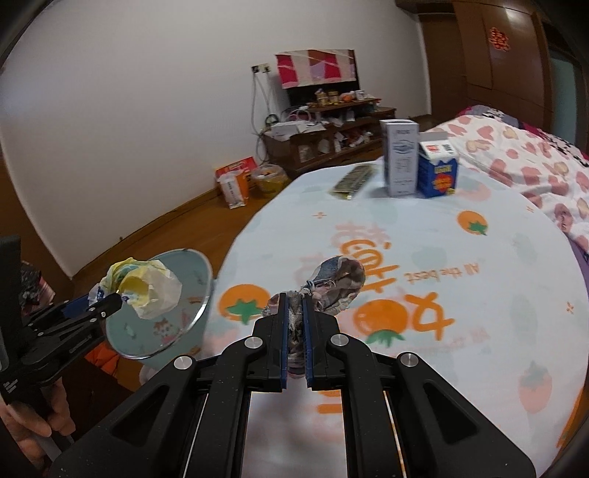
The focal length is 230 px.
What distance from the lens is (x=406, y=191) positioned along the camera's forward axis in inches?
14.30

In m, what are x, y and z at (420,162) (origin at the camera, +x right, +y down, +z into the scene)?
(0.223, -0.136, 0.330)

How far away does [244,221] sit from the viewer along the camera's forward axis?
5.178ft

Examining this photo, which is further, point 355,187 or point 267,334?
point 355,187

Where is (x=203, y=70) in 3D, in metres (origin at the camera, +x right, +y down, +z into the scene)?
(-0.738, -1.445, 1.409)

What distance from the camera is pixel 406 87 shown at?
261.4 cm

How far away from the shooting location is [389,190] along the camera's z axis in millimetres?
367

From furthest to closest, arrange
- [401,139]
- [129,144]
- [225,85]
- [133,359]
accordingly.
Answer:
1. [225,85]
2. [129,144]
3. [401,139]
4. [133,359]

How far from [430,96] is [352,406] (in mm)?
4708

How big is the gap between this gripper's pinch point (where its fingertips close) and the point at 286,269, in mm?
155

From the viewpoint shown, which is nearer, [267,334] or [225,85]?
[267,334]

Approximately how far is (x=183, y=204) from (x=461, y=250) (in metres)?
2.091

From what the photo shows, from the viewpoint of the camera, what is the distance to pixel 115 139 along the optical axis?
51.06 inches

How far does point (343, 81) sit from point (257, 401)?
2.590m

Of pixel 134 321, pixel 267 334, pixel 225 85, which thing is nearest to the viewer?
pixel 267 334

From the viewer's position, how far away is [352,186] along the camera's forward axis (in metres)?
0.386

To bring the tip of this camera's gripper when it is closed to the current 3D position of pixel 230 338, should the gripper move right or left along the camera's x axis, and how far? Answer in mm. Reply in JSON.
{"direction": "left", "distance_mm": 63}

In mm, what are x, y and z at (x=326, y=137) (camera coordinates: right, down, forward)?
(308, -913, 1831)

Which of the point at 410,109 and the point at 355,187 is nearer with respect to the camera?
the point at 355,187

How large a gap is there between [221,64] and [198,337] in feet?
6.875

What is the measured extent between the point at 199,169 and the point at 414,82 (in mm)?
3573

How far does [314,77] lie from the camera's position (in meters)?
1.745

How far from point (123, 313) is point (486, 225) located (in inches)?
25.24

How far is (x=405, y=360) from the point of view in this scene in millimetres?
62

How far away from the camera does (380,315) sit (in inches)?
8.30

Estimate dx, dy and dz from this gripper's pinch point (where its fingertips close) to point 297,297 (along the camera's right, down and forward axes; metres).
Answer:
(0.002, -0.008, -0.015)

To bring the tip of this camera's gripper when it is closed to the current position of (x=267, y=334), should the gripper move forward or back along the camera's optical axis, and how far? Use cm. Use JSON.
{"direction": "back", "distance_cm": 4.5}
